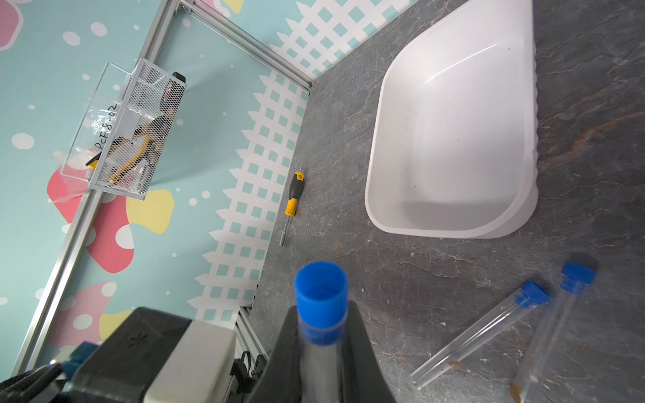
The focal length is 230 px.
The distance from the camera to the test tube at (529,297) comes out to 188 mm.
Laterally, the test tube at (529,297) lies away from the gripper tips by 176 mm to the right.
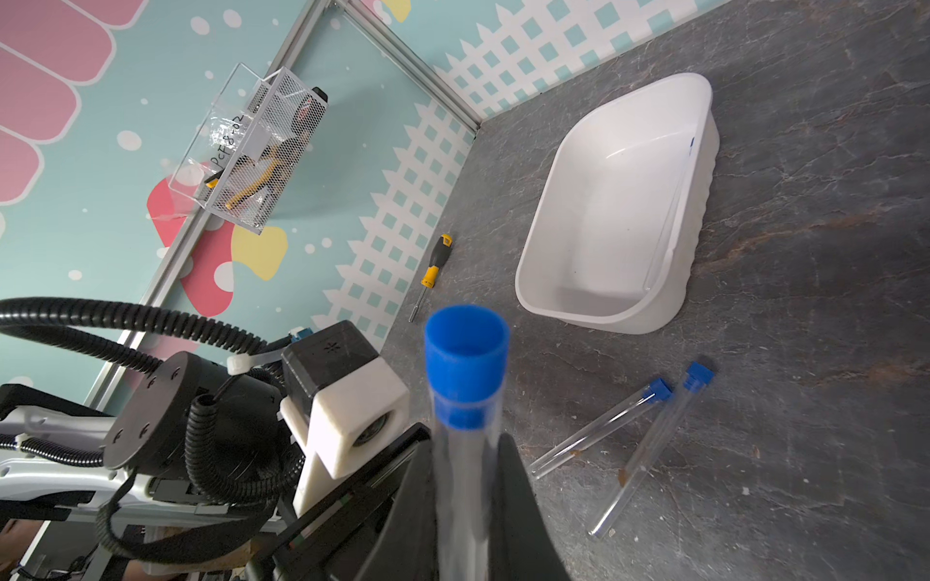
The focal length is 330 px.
The distance from the camera to the white tub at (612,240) comes out to 375 mm.
Laterally, the white tub lies away from the gripper tips by 175 mm to the right.
